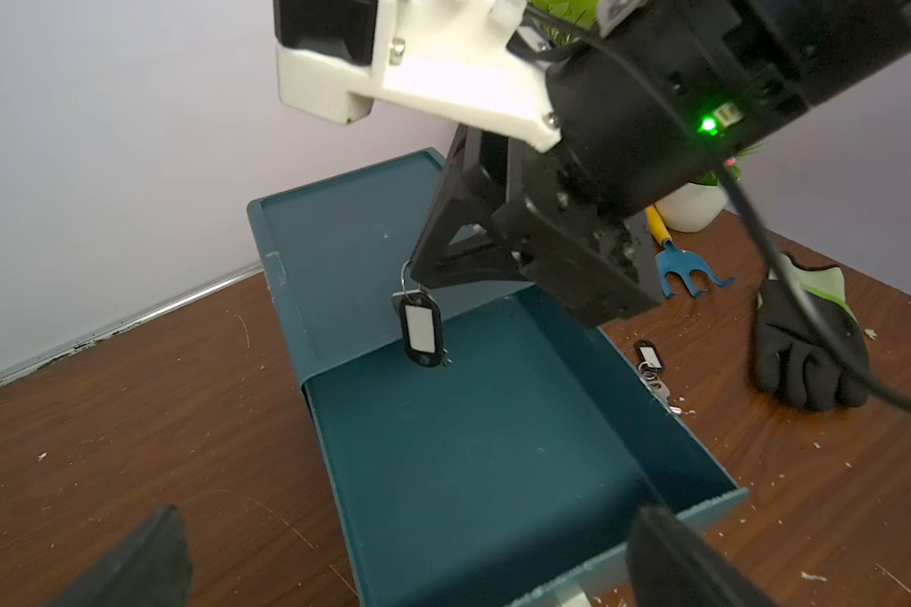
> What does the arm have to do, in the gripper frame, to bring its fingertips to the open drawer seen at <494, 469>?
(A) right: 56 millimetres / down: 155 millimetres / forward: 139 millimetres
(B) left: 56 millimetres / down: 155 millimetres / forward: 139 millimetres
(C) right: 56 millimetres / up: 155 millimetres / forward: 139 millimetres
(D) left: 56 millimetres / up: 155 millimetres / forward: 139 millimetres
(A) right: 56 millimetres / down: 155 millimetres / forward: 139 millimetres
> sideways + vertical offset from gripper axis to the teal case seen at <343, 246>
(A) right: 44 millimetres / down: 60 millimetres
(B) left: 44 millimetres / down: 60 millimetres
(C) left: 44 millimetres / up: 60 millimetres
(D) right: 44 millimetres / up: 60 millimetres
(B) left: 44 millimetres / down: 60 millimetres
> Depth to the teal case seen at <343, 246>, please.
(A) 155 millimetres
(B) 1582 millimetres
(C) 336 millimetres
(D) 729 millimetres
(C) 336 millimetres
